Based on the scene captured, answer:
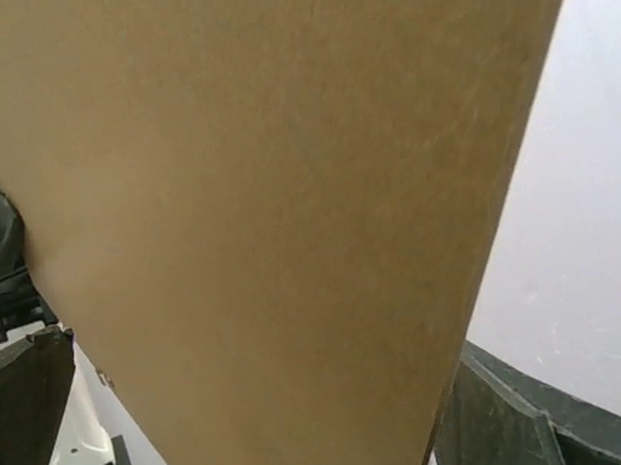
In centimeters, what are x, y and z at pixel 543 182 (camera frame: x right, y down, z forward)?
(23.3, -4.9, 64.0)

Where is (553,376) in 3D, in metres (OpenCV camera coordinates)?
(0.251, 0.150, 0.647)

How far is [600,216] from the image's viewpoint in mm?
625

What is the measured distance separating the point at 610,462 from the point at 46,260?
1.003 feet

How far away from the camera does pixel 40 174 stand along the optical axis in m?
0.25

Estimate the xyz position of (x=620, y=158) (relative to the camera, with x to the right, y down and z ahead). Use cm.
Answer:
(29.8, -7.1, 61.7)

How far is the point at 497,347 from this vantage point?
0.66m

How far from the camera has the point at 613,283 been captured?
2.049ft

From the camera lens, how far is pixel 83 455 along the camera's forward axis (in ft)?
1.92

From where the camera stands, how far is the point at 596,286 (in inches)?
24.78

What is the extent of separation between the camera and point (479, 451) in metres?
0.11

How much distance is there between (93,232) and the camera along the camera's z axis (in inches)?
8.81

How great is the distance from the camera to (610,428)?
8.6 cm

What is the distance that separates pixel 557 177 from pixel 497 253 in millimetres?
96
